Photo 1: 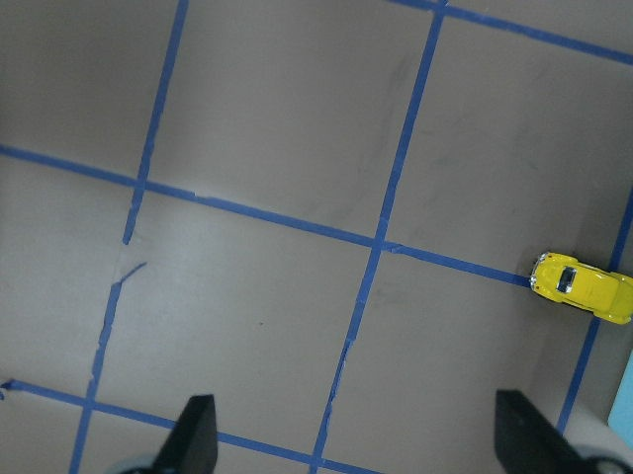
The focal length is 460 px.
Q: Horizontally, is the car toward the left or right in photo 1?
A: Right
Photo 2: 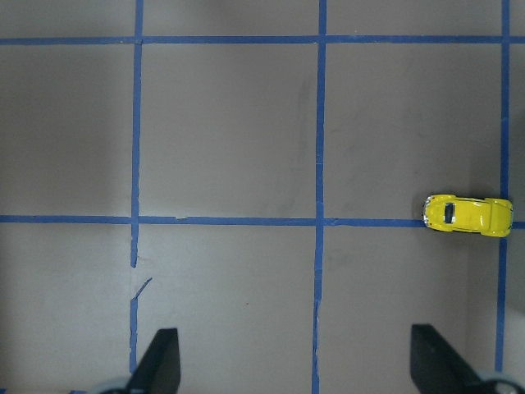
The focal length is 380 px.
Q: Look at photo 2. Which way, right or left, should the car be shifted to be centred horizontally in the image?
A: Left
